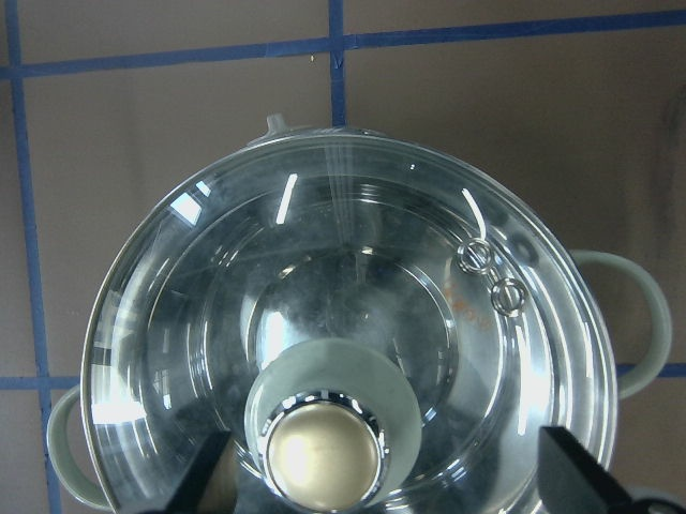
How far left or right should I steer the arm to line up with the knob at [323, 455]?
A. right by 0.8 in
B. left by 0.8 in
B. left by 0.8 in
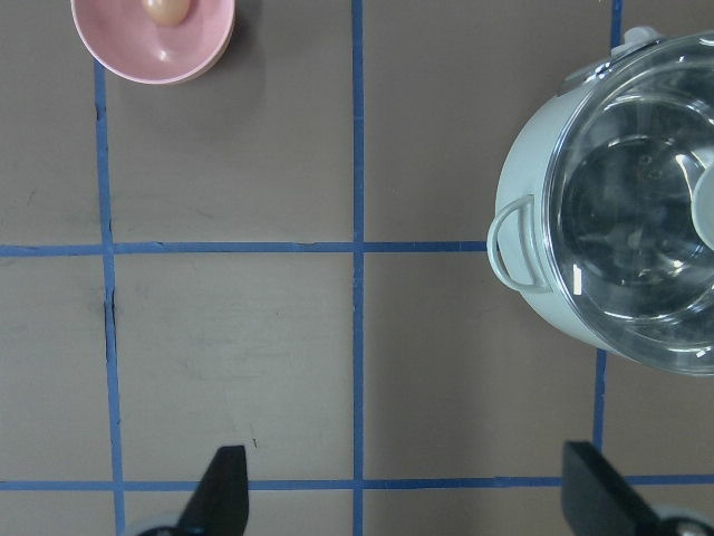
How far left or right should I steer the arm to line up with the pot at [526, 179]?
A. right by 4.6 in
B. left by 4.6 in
A. right by 4.6 in
